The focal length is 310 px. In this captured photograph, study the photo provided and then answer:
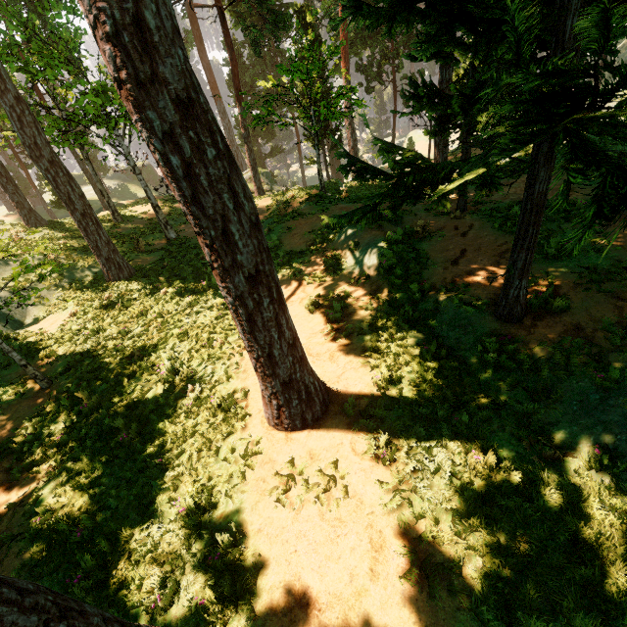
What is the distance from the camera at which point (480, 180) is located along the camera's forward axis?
5.03 metres

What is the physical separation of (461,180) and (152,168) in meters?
78.4

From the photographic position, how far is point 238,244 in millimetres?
4195

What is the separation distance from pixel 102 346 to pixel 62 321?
13.3ft

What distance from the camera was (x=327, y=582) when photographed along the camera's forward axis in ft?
13.8

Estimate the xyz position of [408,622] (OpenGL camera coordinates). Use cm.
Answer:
(110, -361, -366)

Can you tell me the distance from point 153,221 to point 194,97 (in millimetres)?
22622

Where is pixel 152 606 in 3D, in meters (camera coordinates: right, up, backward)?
(-2.22, -4.05, -4.32)

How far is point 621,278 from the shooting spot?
6754 mm

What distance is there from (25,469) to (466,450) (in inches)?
365

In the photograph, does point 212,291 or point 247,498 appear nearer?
point 247,498

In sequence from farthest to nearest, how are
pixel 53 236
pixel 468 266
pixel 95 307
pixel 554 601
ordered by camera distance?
pixel 53 236, pixel 95 307, pixel 468 266, pixel 554 601

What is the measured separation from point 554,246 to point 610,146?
35.7ft

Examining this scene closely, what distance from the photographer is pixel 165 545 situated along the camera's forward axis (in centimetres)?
512

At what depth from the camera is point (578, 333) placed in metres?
5.93

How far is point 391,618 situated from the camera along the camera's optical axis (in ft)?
12.2

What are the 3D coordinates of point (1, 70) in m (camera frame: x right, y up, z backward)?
(-11.10, 8.66, -11.15)

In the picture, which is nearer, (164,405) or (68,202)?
(164,405)

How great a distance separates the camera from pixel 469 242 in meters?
10.2

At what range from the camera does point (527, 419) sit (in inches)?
209

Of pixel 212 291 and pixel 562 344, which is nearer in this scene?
pixel 562 344

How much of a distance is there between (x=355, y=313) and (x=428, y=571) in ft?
19.4

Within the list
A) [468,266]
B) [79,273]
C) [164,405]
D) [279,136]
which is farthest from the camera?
[279,136]
